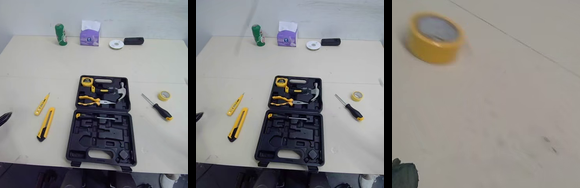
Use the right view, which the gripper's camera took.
required jaw opening for the tape roll seen at <436, 36>	4 cm
